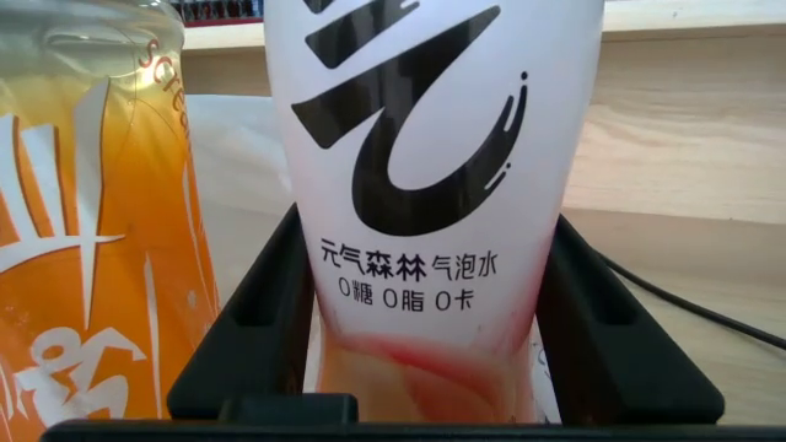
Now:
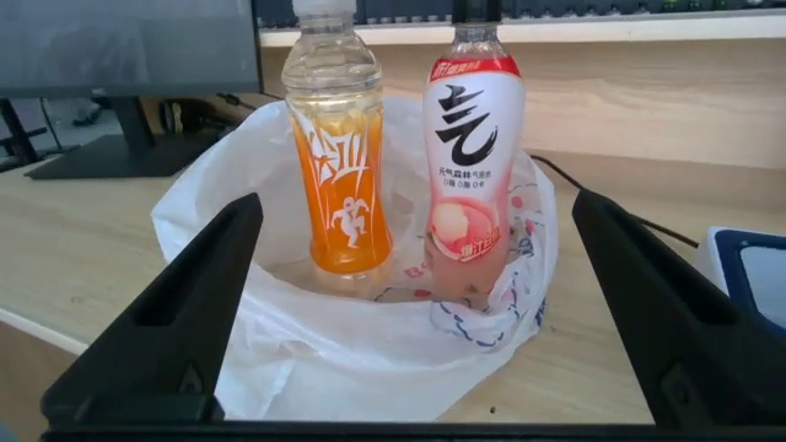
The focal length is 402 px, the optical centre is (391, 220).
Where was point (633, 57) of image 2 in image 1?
[648, 73]
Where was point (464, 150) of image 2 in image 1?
[399, 176]
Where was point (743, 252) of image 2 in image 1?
out of view
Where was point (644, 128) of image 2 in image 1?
[665, 173]
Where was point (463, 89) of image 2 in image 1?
out of view
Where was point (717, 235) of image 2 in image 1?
out of view
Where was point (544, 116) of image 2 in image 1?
hidden
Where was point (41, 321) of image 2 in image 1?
out of view
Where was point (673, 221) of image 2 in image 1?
[776, 322]
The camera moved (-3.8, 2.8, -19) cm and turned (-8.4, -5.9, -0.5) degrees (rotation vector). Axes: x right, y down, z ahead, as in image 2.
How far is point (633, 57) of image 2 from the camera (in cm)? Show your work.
Same point in image 1: (648, 73)
Lens distortion: small
Corrected for the turn = (648, 73) rotated by (8.4, 5.9, 0.5) degrees = (734, -11)
Parallax in x = 734 - 633 = 101 px
Pixels from centre = 734 - 391 = 343 px
Depth = (focal length * move right - pixels from centre * move ahead) / parallax = (402 * (-3.8) - 343 * (-19)) / 101 = (-1527.6 - (-6517)) / 101 = 4989.4 / 101 = 49.4 cm
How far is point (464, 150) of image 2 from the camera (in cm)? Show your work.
Same point in image 1: (399, 176)
Lens distortion: small
Corrected for the turn = (399, 176) rotated by (8.4, 5.9, 0.5) degrees = (442, 115)
Parallax in y = 115 - 150 = -35 px
Pixels from centre = 115 - 220 = -105 px
Depth = (focal length * move down - pixels from centre * move ahead) / parallax = (402 * 2.8 - (-105) * (-19)) / (-35) = (1125.6 - 1995) / (-35) = -869.4 / (-35) = 24.8 cm
